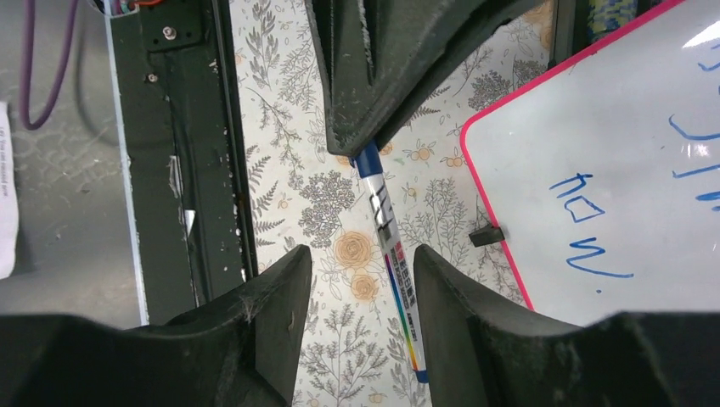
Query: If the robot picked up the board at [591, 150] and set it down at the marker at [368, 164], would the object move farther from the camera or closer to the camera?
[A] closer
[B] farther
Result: A
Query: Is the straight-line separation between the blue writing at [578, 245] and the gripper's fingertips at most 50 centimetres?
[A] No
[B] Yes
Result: B
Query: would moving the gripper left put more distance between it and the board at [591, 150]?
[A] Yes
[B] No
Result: A
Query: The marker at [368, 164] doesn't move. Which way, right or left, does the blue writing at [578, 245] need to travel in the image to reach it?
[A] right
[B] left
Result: B
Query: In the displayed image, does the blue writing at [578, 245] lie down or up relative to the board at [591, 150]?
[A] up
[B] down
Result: B
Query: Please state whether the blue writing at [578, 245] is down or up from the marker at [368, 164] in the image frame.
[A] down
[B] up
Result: A
